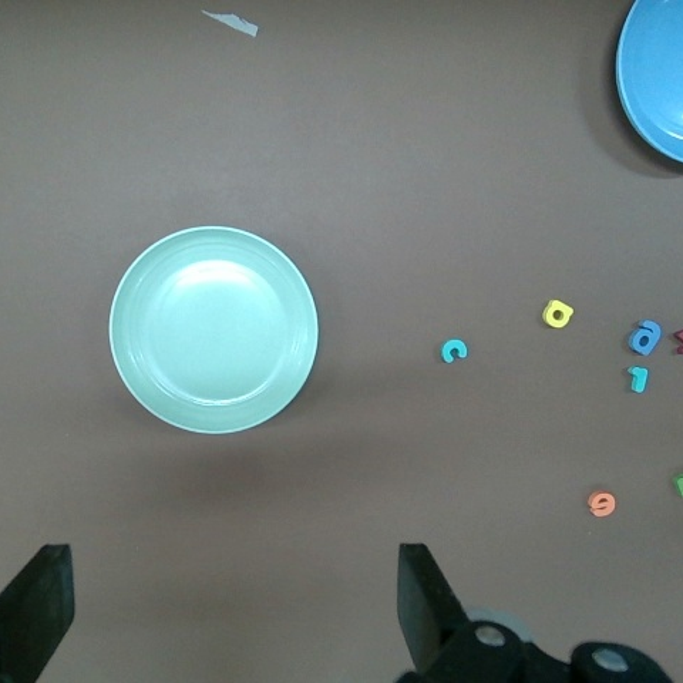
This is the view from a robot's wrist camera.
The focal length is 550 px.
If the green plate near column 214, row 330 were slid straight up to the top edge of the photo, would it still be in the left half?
yes
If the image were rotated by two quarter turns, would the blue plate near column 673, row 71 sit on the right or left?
left
